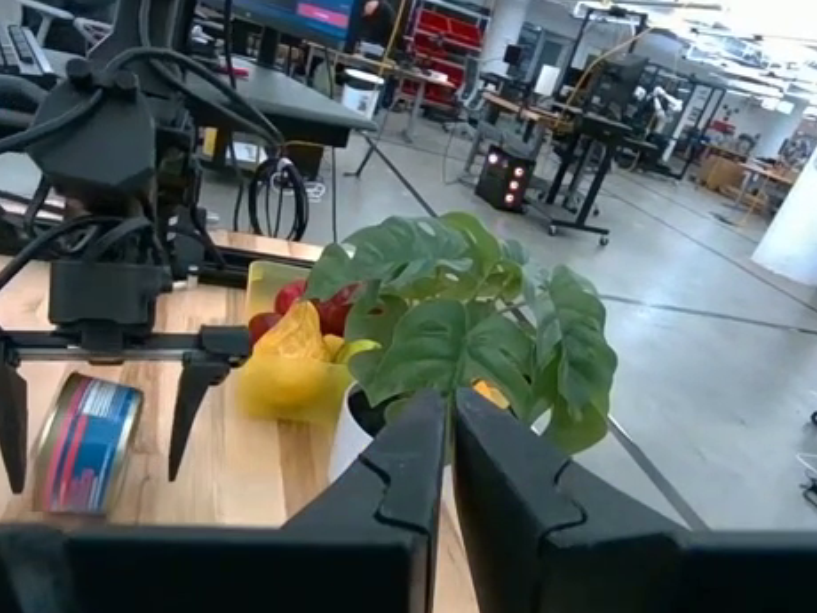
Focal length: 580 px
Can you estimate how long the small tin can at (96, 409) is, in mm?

83 mm

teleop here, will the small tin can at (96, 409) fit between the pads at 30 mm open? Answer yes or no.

no

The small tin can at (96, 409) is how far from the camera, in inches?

14.3 in

